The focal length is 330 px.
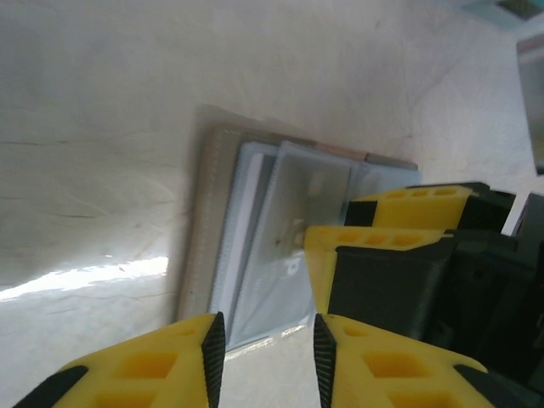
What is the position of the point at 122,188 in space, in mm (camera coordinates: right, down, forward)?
(-47, -6, 109)

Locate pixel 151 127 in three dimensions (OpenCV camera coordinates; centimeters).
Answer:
(-3.8, -2.6, 10.9)

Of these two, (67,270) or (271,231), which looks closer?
(67,270)

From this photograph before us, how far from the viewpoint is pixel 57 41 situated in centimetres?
8.7

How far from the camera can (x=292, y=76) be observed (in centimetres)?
13.8

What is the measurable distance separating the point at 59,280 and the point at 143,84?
0.068 meters

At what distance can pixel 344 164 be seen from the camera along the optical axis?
0.167 m

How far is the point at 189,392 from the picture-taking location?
0.057 metres

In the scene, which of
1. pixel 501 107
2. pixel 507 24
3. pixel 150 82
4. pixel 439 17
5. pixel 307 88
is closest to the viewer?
pixel 150 82

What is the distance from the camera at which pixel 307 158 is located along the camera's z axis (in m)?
0.149

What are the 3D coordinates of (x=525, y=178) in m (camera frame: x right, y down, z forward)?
(0.318, -0.032, 0.406)

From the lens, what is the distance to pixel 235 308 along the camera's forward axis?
5.76 inches

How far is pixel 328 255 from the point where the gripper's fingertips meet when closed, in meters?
0.043

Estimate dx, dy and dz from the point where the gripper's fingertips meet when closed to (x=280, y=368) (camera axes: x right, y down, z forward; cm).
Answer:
(0.7, 6.3, 10.6)

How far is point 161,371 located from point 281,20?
0.405 ft

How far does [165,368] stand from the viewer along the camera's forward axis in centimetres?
7.0

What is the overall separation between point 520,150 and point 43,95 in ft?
1.423

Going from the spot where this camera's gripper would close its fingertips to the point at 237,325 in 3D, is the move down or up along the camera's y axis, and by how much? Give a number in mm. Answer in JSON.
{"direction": "down", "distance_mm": 19}

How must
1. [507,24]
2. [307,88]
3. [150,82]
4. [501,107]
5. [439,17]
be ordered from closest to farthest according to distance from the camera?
[150,82]
[307,88]
[439,17]
[507,24]
[501,107]

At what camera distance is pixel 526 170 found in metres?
0.397

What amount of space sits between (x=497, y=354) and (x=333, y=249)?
0.058m

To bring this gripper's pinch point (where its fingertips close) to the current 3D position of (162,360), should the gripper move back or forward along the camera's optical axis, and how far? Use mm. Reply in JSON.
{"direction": "back", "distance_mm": 24}

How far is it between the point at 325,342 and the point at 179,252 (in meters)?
0.072

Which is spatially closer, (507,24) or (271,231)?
(271,231)

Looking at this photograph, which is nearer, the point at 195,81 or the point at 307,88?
the point at 195,81

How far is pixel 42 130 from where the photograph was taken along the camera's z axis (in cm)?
9.1

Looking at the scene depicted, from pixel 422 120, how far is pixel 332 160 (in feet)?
0.303
